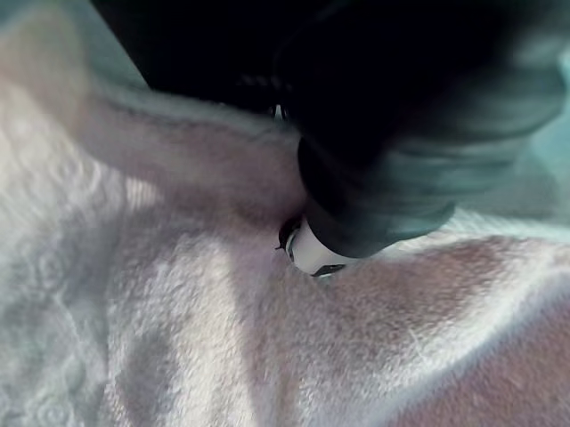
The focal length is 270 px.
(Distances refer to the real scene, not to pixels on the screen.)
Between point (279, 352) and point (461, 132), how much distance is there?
8.7 centimetres

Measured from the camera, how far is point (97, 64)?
0.294ft

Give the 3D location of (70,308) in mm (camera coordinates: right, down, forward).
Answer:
(-77, 29, 95)

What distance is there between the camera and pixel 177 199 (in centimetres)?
9.5

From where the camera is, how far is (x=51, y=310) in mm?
94

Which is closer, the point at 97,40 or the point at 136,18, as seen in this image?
the point at 136,18

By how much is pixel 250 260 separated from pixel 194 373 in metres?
0.043

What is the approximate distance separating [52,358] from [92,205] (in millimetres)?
54

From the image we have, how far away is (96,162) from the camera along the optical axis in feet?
0.314

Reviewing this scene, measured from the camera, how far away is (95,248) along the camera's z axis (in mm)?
97

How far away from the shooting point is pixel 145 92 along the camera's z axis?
3.49 inches

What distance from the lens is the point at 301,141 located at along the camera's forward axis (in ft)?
0.241

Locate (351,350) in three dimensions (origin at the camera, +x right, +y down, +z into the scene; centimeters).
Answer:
(2.1, 4.6, 9.8)

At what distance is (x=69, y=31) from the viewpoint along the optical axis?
0.093m

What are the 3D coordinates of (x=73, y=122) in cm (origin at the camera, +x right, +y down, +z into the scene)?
(-7.5, -3.5, 9.4)

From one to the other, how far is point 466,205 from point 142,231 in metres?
0.110

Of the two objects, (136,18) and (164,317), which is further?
(164,317)

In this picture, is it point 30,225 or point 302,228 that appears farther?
point 30,225

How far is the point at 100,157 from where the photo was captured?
0.313 ft

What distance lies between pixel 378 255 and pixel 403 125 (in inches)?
2.13
